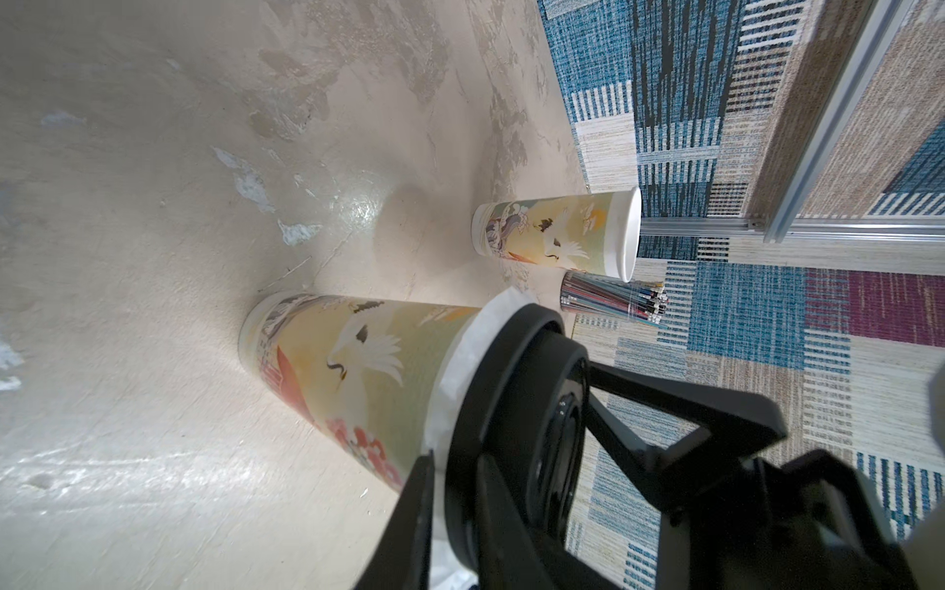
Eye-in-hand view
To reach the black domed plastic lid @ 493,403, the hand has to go right.
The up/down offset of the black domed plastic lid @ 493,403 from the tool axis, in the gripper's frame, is 19 millimetres up.
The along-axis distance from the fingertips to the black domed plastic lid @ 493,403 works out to 6 millimetres.
